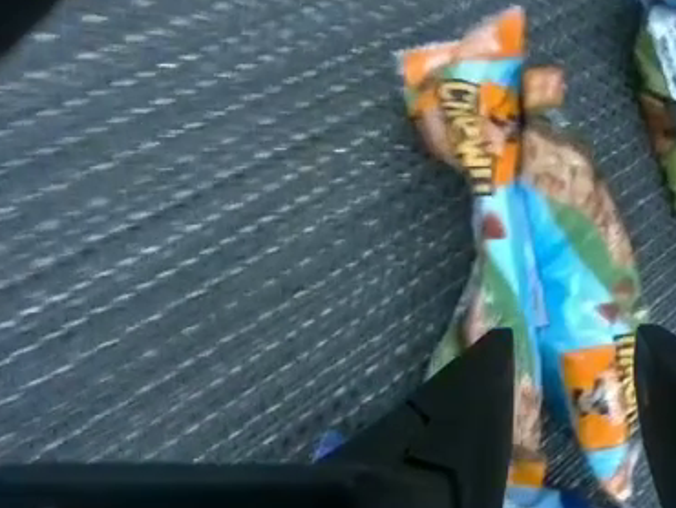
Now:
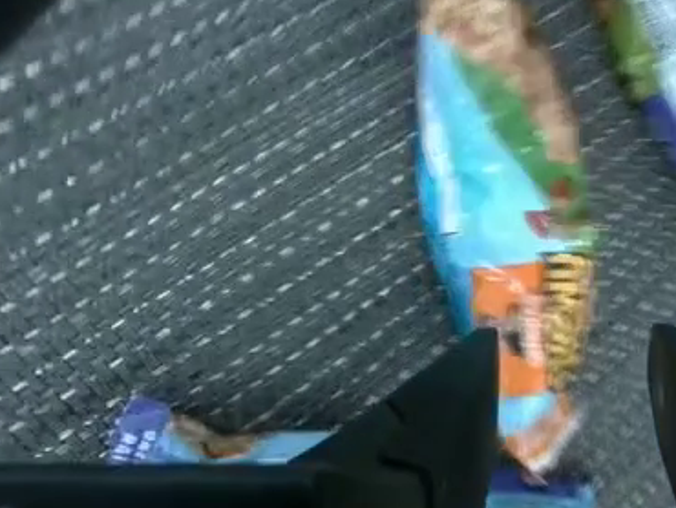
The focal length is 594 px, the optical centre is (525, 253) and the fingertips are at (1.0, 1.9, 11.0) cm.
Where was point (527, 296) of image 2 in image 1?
[605, 372]
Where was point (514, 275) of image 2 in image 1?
[593, 355]
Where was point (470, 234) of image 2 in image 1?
[557, 326]
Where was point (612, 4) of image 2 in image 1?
[673, 144]
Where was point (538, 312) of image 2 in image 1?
[615, 384]
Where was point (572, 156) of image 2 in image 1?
[630, 261]
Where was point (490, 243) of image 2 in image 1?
[573, 332]
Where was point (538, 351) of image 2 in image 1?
[619, 414]
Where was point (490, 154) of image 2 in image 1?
[568, 262]
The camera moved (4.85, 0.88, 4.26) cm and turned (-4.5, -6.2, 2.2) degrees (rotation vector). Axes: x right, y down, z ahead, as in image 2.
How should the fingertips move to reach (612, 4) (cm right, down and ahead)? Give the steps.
Same point in image 1: (673, 144)
Lens distortion: small
Without the rotation = (673, 144) rotated by (4.5, 6.2, -2.2) degrees = (741, 83)
Shift in x = 741 - 612 = 129 px
Pixels from centre = 741 - 525 = 216 px
Depth = (focal length × move right - pixels from centre × move ahead) / shift = (594 × 4.85 - 216 × 4.26) / 129 = (2880.9 - 920.16) / 129 = 1960.74 / 129 = 15.2 cm
Right of the camera = (x - centre x) × depth / focal length = (612 - 525) × 15.2 / 594 = 2.2 cm
Down from the camera = (y - centre y) × depth / focal length = (4 - 253) × 15.2 / 594 = -6.4 cm
From the fingertips = (right, down, depth) - fingertips = (2.2, -6.4, 15.2) - (1.0, 1.9, 11.0) = (1.2, -8.3, 4.2) cm
Would the fingertips close on that exact spot? no
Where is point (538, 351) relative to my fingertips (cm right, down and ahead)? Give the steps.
Same point in image 1: (619, 414)
Lens distortion: small
Without the rotation = (619, 414) rotated by (4.5, 6.2, -2.2) degrees = (689, 363)
Shift in x = 689 - 538 = 151 px
Pixels from centre = 689 - 525 = 164 px
Depth = (focal length × move right - pixels from centre × move ahead) / shift = (594 × 4.85 - 164 × 4.26) / 151 = (2880.9 - 698.64) / 151 = 2182.26 / 151 = 14.5 cm
Right of the camera = (x - centre x) × depth / focal length = (538 - 525) × 14.5 / 594 = 0.3 cm
Down from the camera = (y - centre y) × depth / focal length = (351 - 253) × 14.5 / 594 = 2.4 cm
From the fingertips = (right, down, depth) - fingertips = (0.3, 2.4, 14.5) - (1.0, 1.9, 11.0) = (-0.7, 0.5, 3.5) cm
Would the fingertips close on that exact spot? no
